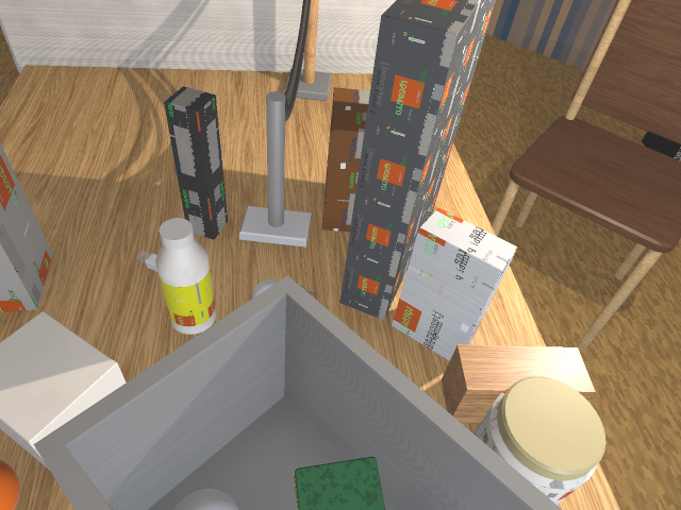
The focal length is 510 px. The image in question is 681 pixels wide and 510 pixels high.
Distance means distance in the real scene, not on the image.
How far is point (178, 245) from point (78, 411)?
0.536ft

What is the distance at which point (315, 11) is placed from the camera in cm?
83.7

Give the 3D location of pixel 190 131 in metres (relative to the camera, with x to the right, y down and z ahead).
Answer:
(-0.160, -0.132, 0.546)

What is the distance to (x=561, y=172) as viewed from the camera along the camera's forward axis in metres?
1.387

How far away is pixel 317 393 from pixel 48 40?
0.819 m

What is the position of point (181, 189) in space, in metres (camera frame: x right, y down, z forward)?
(-0.191, -0.079, 0.616)

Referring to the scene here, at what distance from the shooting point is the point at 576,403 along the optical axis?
0.386 m

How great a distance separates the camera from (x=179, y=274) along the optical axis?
0.491m

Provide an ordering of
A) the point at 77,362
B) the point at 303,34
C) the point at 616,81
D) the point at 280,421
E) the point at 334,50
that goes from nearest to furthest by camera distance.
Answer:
the point at 77,362 < the point at 280,421 < the point at 303,34 < the point at 334,50 < the point at 616,81

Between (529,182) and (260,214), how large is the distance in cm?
91.3

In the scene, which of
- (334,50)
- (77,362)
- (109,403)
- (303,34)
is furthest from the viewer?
(334,50)

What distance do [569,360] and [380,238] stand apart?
22.0 centimetres

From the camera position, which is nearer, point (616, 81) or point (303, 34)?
point (303, 34)

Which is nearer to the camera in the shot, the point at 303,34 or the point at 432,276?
the point at 432,276

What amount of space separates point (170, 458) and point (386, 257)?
270mm

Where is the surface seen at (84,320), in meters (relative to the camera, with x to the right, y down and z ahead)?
(-0.281, 0.072, 0.562)

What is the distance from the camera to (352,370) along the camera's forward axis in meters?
0.381

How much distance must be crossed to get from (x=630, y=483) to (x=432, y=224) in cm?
119.3

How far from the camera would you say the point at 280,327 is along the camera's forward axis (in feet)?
1.391

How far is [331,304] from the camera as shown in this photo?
23.92 inches

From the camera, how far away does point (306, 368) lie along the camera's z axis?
1.447ft

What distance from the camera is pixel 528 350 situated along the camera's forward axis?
50.5 centimetres
